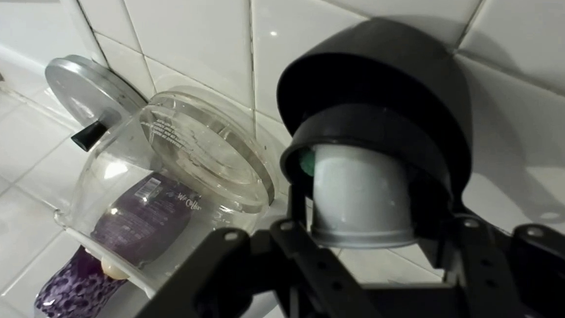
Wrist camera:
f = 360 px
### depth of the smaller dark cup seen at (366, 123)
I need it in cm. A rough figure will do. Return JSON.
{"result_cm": 14}

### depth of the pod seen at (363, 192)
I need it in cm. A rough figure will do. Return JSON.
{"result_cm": 14}

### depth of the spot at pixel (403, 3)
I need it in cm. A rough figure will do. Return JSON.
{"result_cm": 16}

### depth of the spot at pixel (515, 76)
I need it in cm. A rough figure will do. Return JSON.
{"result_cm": 16}

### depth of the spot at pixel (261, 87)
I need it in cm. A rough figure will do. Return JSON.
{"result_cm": 26}

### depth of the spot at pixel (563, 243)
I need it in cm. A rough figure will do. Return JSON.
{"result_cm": 11}

